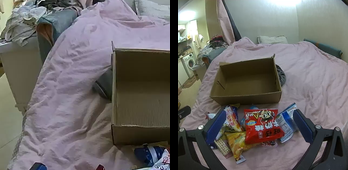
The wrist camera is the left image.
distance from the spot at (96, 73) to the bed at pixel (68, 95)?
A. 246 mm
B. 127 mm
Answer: B
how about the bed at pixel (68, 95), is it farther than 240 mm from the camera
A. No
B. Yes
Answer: B
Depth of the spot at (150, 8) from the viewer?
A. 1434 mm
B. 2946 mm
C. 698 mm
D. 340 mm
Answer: A
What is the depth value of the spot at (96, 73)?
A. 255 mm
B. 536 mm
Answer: B
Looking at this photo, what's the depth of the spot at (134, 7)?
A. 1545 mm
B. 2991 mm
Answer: A
